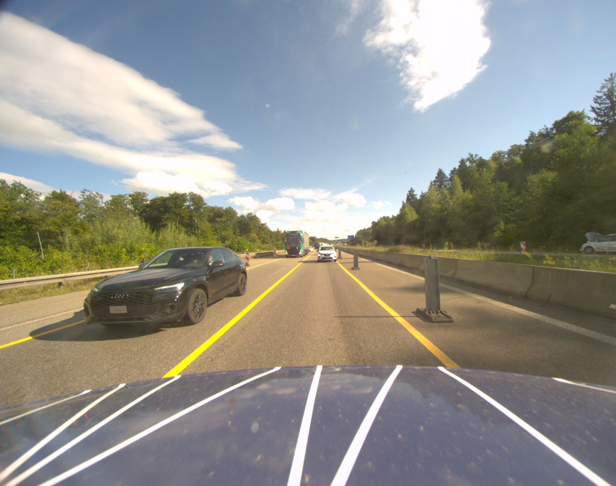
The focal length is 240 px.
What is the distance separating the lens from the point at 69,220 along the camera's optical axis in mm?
42804

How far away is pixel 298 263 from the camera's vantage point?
22593mm

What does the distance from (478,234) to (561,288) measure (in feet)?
139

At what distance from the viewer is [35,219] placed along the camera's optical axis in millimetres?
34961

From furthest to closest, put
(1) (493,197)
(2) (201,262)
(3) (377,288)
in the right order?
(1) (493,197) → (3) (377,288) → (2) (201,262)

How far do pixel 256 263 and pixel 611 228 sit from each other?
33968 mm

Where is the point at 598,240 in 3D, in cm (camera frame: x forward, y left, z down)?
(1772, -2342, -14)

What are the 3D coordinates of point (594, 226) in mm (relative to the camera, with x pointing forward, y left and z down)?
(20562, -26763, -1494)

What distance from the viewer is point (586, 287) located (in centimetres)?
458

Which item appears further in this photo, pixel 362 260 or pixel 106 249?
pixel 106 249

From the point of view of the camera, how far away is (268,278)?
12.7 meters

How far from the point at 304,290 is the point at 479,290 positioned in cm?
603

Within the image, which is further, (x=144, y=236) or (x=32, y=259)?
(x=144, y=236)

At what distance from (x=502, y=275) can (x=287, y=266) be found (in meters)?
14.8

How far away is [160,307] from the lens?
428 centimetres

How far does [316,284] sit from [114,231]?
33.6 meters

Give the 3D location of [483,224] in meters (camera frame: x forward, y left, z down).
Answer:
(39.10, -30.28, -3.14)

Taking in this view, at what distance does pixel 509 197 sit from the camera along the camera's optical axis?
38.7 meters

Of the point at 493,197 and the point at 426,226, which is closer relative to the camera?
the point at 493,197

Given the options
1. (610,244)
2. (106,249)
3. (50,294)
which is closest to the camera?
(50,294)

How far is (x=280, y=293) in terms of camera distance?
8.54m

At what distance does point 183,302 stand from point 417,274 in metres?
10.7

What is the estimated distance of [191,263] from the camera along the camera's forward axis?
748cm
